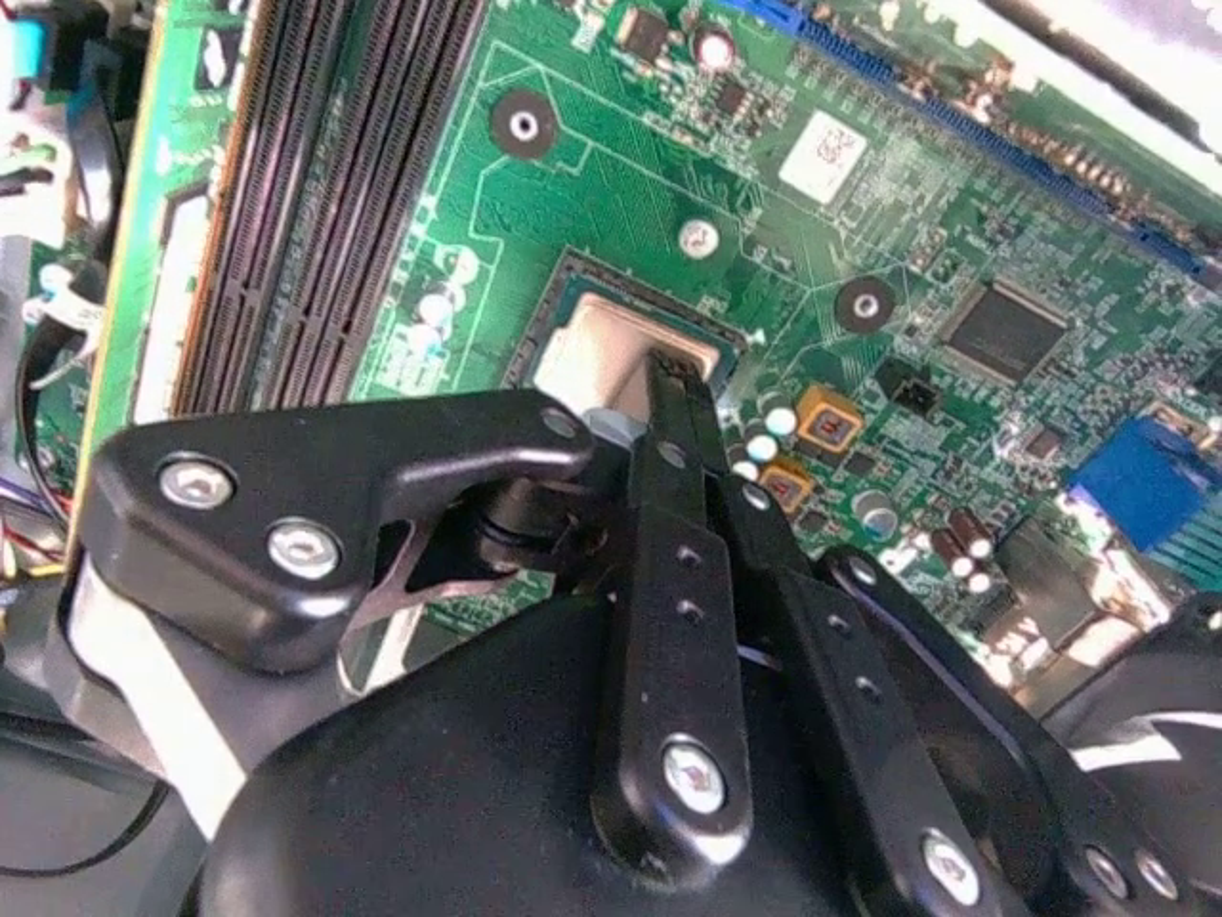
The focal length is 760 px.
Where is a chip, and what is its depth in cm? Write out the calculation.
Position in the image: (1003, 333)
Edge pixels: (980, 369), (1027, 298)
Apparent size = √((1027 − 980)² + (369 − 298)²) = 85 px
Physical size ≈ 1.7 cm
Distance = focal length × physical size ÷ apparent size = 760 × 1.7 ÷ 85 = 15.2 cm
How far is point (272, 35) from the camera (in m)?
0.126
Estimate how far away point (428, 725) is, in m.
0.063
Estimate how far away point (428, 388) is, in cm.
16.7
